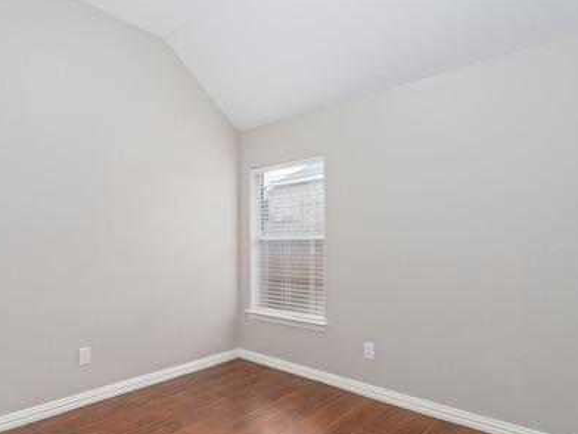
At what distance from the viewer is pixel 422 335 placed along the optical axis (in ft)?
9.11

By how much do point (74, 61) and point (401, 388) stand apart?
11.2 ft

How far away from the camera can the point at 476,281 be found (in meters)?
2.60

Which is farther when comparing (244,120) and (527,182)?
(244,120)

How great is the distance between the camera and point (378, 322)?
2.98 m

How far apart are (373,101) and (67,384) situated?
3129 mm

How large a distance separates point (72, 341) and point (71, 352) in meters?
0.07

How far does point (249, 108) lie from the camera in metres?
3.68

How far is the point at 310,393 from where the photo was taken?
2978mm

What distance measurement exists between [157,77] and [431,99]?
2.21 meters

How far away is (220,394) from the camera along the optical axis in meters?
2.87

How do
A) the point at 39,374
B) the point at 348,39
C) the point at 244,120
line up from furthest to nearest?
the point at 244,120, the point at 348,39, the point at 39,374

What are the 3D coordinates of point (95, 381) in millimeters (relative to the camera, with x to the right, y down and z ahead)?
(-1481, 1252, 2650)

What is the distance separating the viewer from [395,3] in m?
2.56

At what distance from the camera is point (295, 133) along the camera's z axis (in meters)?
3.57

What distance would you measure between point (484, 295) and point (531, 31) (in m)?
1.59

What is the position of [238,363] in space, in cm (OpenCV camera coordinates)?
(-52, 146, 364)

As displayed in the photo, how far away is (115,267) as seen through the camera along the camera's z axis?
2.84 meters

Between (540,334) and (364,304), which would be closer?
(540,334)

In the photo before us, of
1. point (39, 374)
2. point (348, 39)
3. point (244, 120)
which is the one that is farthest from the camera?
point (244, 120)

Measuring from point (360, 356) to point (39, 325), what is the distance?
94.6 inches

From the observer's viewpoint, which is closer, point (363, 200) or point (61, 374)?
point (61, 374)

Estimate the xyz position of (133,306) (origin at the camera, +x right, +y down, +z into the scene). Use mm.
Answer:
(-1287, 735, 2936)
